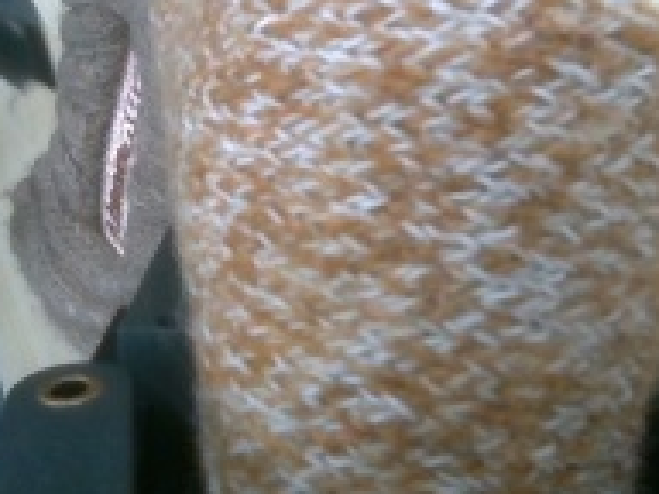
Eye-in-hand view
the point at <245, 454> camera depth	3 inches
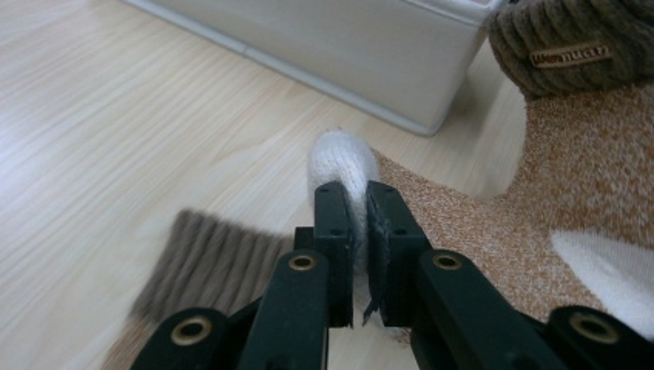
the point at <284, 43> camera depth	10 inches
